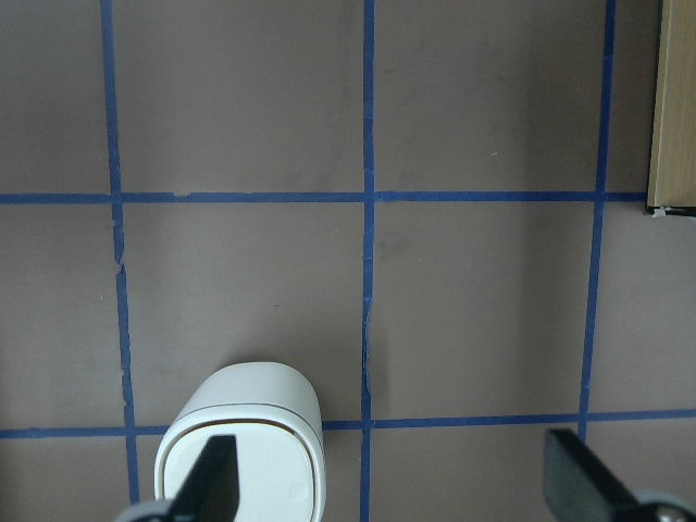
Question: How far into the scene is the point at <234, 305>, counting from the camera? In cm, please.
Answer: 50 centimeters

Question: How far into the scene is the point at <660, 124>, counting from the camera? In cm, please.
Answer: 48 centimeters

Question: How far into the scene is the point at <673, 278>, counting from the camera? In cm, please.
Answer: 52 centimeters

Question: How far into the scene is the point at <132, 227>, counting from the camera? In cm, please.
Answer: 48 centimeters

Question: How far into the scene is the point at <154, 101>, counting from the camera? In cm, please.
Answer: 46 centimeters

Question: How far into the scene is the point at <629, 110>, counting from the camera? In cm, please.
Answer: 49 centimeters

